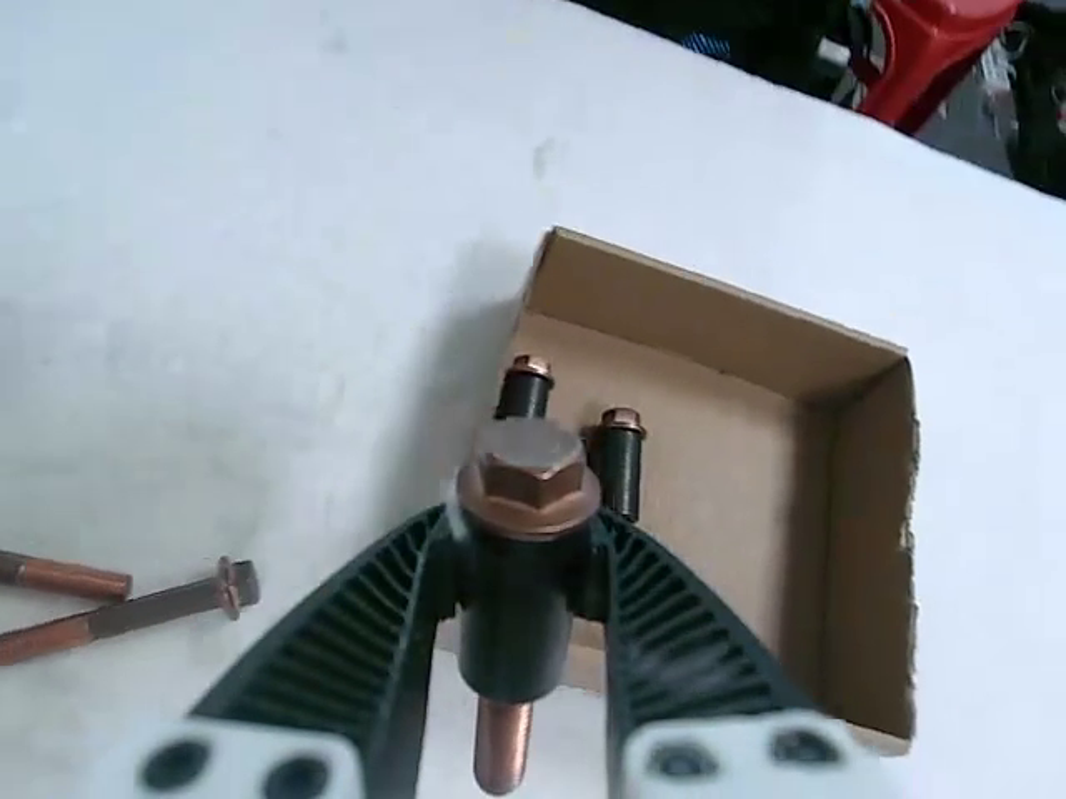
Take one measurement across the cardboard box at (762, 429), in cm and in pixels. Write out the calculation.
Physical size ≈ 16.9 cm
Opposite edges: (563, 230), (912, 579)
Size in pixels = sqrt((912 - 563)^2 + (579 - 230)^2) = 494 px
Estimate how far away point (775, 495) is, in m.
0.304
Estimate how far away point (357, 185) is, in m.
0.321
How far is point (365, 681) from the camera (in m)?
0.088
